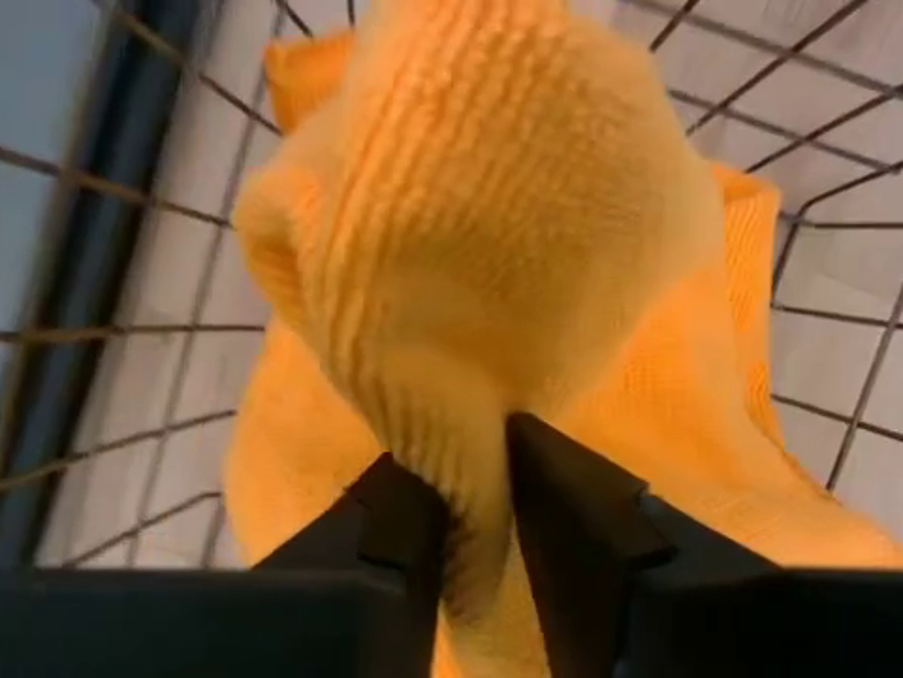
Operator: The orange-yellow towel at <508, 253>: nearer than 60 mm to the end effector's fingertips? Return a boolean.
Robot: True
